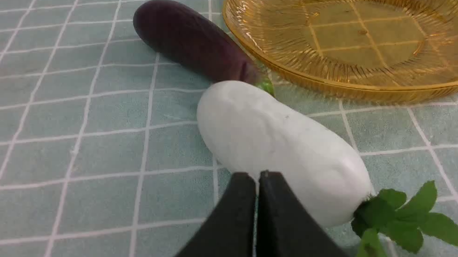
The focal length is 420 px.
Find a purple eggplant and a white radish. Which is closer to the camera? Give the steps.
Purple eggplant: at (194, 41), depth ~ 31.8 cm
White radish: at (283, 150), depth ~ 21.5 cm
Comparison: 21.5 < 31.8
Answer: white radish
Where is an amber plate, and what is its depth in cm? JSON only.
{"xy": [378, 15], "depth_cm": 40.3}
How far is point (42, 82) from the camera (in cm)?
34.9
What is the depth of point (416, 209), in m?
0.22
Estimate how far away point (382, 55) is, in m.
0.36
